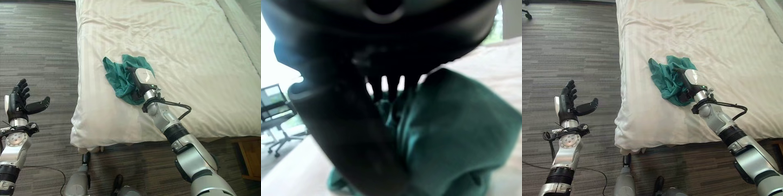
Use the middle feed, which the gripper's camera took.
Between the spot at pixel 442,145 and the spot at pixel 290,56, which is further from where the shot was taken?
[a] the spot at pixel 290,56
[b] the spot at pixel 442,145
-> b
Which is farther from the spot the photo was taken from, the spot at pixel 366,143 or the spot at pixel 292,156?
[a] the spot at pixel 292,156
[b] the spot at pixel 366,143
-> a
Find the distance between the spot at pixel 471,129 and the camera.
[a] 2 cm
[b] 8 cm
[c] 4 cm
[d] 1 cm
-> b
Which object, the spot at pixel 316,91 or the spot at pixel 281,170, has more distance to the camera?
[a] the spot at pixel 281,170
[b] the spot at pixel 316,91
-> a
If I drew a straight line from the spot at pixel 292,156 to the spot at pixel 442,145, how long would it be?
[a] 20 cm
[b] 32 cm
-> b
